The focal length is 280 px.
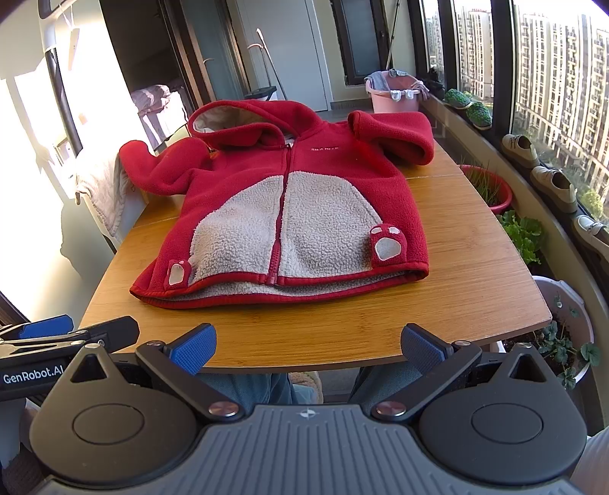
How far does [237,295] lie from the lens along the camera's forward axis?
270 mm

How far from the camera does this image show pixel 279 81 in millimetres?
2065

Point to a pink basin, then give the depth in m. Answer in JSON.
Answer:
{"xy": [383, 104], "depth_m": 1.816}

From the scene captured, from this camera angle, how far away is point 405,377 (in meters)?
0.244

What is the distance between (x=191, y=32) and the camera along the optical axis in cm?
122.7

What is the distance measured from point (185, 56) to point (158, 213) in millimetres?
1481

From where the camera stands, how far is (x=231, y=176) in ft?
1.431

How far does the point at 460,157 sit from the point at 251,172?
4.822ft

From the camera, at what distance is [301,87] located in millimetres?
2278

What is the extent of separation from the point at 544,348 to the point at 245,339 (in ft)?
2.308

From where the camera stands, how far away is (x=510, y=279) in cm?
24.1

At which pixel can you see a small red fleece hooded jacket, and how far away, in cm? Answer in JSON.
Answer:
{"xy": [289, 205], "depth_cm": 36.3}

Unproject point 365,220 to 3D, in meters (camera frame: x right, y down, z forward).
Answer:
(0.063, -0.044, 0.315)

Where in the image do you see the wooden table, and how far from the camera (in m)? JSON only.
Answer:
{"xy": [475, 266], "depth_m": 0.264}

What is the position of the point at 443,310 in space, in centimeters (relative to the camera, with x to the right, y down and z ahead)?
(12.3, 4.6, 23.9)

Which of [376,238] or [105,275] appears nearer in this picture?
[376,238]

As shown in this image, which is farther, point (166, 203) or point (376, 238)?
point (166, 203)

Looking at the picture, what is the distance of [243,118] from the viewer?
53.8 cm

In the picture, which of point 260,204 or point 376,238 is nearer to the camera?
point 376,238

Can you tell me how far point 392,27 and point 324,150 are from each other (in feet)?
7.723
